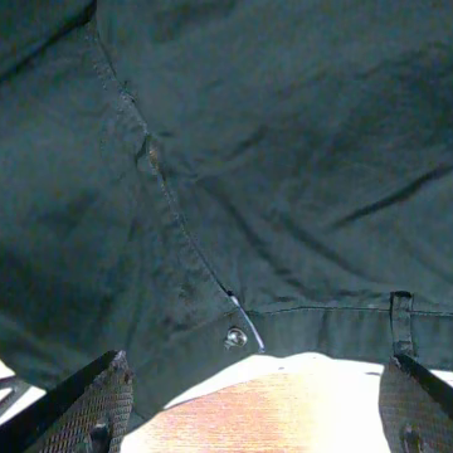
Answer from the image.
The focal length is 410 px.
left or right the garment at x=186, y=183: Left
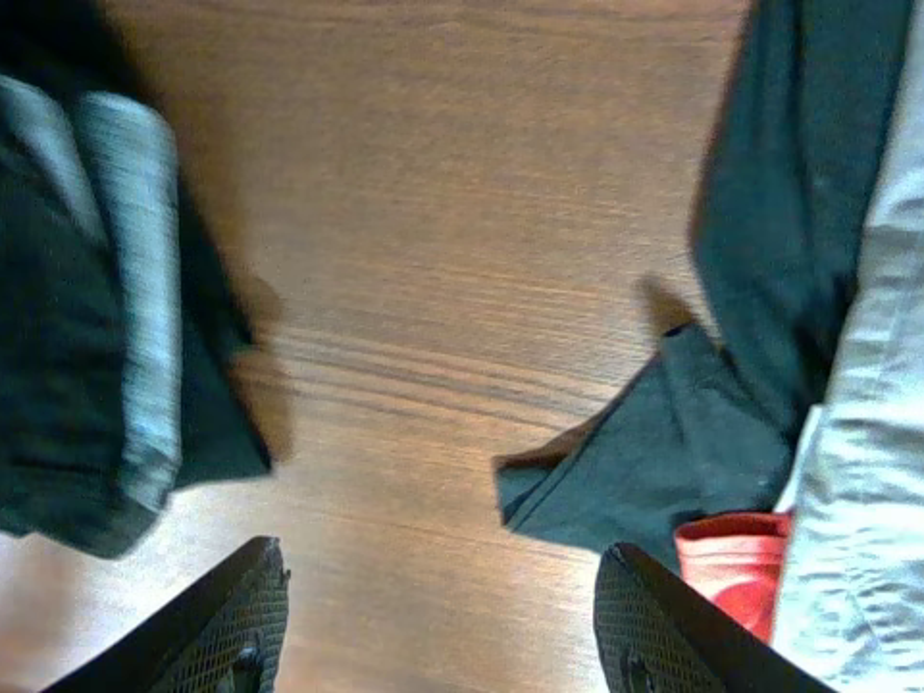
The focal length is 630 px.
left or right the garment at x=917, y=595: Right
